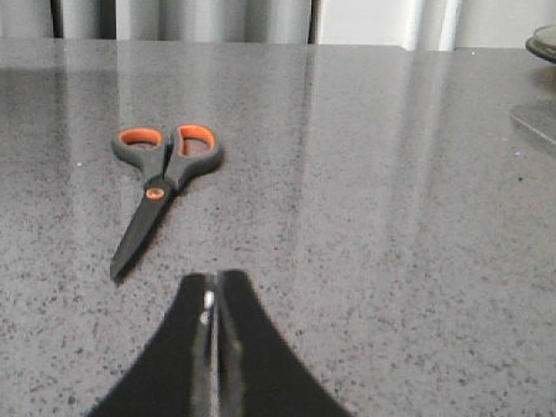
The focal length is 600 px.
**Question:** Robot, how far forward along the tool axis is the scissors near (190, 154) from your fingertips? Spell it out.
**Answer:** Thirty-one centimetres

